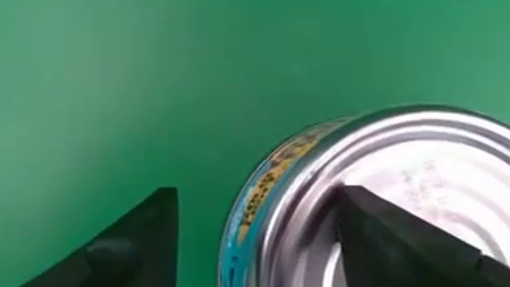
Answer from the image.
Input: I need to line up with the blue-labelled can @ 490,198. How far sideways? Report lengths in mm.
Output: right: 52 millimetres
